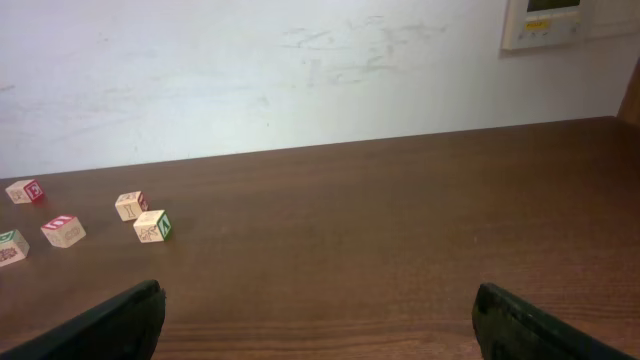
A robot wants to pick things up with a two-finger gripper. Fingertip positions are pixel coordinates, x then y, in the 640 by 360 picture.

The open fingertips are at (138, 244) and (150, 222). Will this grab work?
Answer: Yes

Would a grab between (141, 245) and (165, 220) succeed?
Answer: Yes

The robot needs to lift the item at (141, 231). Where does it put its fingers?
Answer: [[121, 242], [188, 221]]

